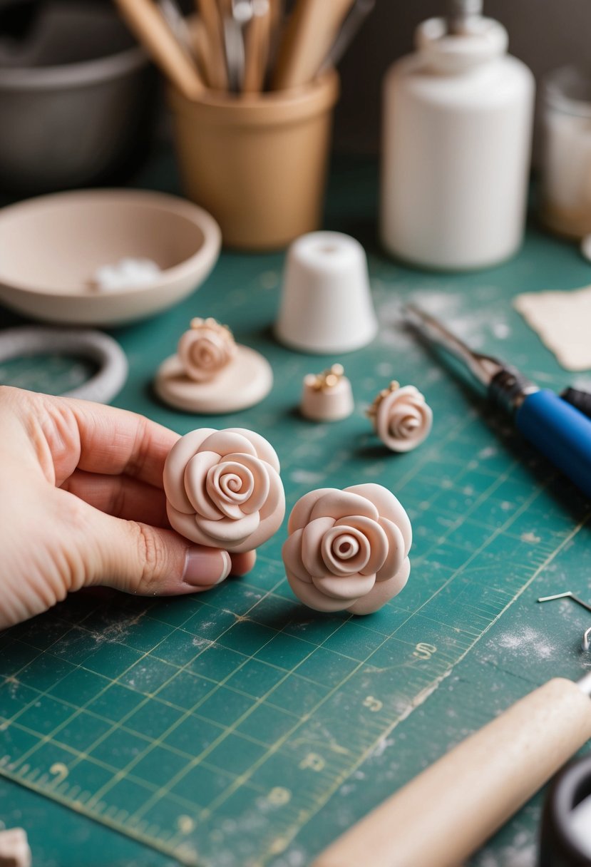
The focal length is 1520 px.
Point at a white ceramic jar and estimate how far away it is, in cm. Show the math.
Pixel: (457, 148)
Endpoints: (448, 268), (475, 16)
Span in pixels = √((475 - 448)² + (268 - 16)²) = 253 px
Actual span ≈ 11.0 cm
Depth = focal length × actual span / span in pixels = 1520 × 11.0 / 253 = 66.1 cm
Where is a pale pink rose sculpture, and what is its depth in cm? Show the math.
Pixel: (348, 548)
Endpoints: (304, 602), (392, 494)
Span in pixels = √((392 - 304)² + (602 - 494)²) = 139 px
Actual span ≈ 4.3 cm
Depth = focal length × actual span / span in pixels = 1520 × 4.3 / 139 = 47.0 cm
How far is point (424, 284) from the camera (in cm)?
68.0
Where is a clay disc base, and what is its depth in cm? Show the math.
Pixel: (219, 388)
Endpoints: (156, 392), (272, 378)
Span in pixels = √((272 - 156)² + (392 - 378)²) = 117 px
Actual span ≈ 4.6 cm
Depth = focal length × actual span / span in pixels = 1520 × 4.6 / 117 = 59.8 cm
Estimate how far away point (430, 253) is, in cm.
68.6
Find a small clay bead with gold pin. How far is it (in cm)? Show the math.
Pixel: (326, 396)
Endpoints: (311, 420), (343, 368)
Span in pixels = √((343 - 311)² + (420 - 368)²) = 61 px
Actual span ≈ 2.3 cm
Depth = focal length × actual span / span in pixels = 1520 × 2.3 / 61 = 57.3 cm
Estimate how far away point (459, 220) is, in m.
0.68
